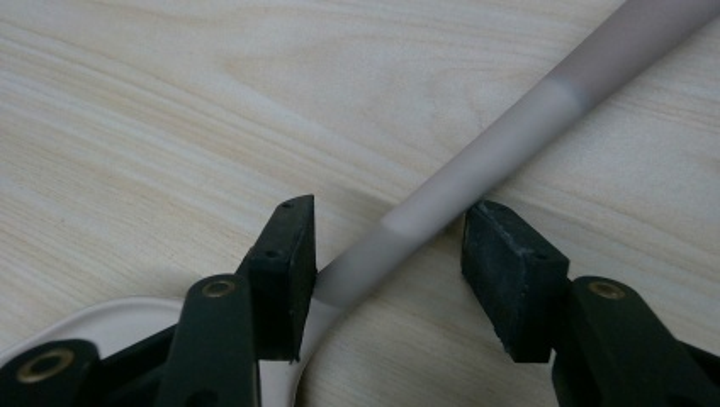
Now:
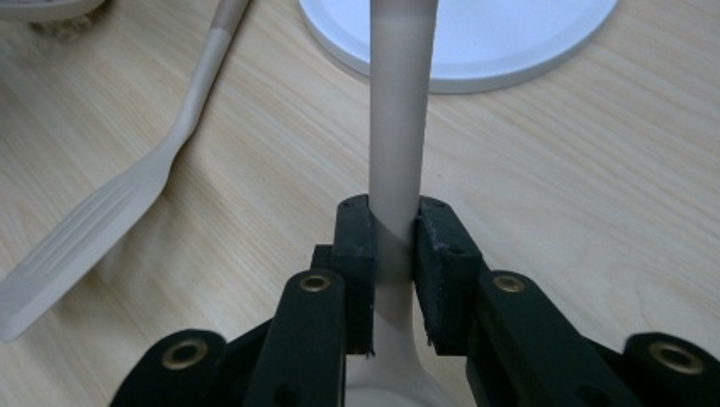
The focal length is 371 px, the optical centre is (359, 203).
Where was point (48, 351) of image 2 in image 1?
out of view
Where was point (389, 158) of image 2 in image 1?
moved
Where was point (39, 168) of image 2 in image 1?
out of view
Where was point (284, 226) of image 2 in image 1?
[35, 195]
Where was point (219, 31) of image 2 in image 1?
out of view
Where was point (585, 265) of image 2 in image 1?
[398, 93]
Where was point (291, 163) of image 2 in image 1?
[22, 114]
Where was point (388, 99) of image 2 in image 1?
moved
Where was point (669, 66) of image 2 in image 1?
out of view
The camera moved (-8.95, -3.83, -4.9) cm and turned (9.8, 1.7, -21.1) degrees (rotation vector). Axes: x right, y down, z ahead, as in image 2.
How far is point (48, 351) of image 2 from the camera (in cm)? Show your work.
Match in image 1: out of view, so can't triangulate
Depth by eye ≈ 18.4 cm
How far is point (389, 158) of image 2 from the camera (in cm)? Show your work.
Match in image 1: it moved, so can't triangulate
Depth by eye ≈ 8.6 cm
